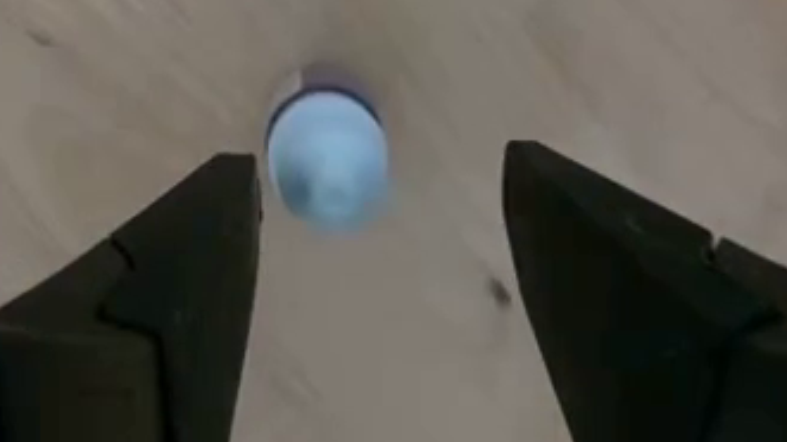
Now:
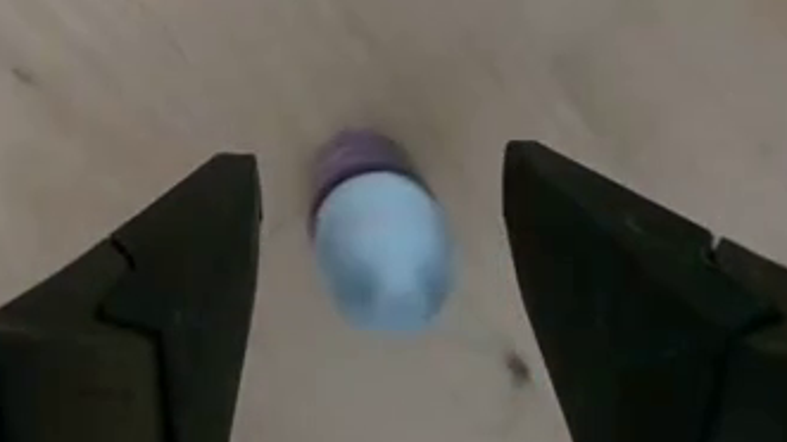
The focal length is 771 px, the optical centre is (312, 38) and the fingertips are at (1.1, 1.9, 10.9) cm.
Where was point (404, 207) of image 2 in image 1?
[350, 122]
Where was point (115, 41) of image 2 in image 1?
[124, 6]
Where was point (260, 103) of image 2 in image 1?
[257, 59]
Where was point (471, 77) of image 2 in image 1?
[448, 29]
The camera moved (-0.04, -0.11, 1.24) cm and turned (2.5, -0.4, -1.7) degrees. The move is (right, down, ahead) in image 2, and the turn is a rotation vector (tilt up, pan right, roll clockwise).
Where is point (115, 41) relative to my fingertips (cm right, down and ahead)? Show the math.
Match in image 1: (124, 6)
Lens distortion: small
Without the rotation = (124, 6) rotated by (-2.5, 0.4, 1.7) degrees = (130, 34)
Shift in x = 130 - 115 = 15 px
Pixels from centre = 130 - 312 = -182 px
Depth = (focal length * move right - pixels from centre * move ahead) / shift = (771 * (-0.04) - (-182) * 1.24) / 15 = (-30.84 - (-225.68)) / 15 = 194.84 / 15 = 13.0 cm
Right of the camera = (x - centre x) * depth / focal length = (115 - 312) * 13.0 / 771 = -3.3 cm
Down from the camera = (y - centre y) * depth / focal length = (41 - 38) * 13.0 / 771 = 0.1 cm
Offset = (right, down, depth) - fingertips = (-3.3, 0.1, 13.0) - (1.1, 1.9, 10.9) = (-4.4, -1.8, 2.1) cm
Between the fingers? no
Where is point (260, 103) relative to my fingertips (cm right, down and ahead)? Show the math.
Match in image 1: (257, 59)
Lens distortion: small
Without the rotation = (257, 59) rotated by (-2.5, 0.4, 1.7) degrees = (261, 91)
Shift in y = 91 - 103 = -12 px
Pixels from centre = 91 - 38 = 53 px
Depth = (focal length * move down - pixels from centre * move ahead) / shift = (771 * (-0.11) - 53 * 1.24) / (-12) = (-84.81 - 65.72) / (-12) = -150.53 / (-12) = 12.5 cm
Right of the camera = (x - centre x) * depth / focal length = (260 - 312) * 12.5 / 771 = -0.8 cm
Down from the camera = (y - centre y) * depth / focal length = (103 - 38) * 12.5 / 771 = 1.1 cm
Offset = (right, down, depth) - fingertips = (-0.8, 1.1, 12.5) - (1.1, 1.9, 10.9) = (-1.9, -0.8, 1.6) cm
Between the fingers? no
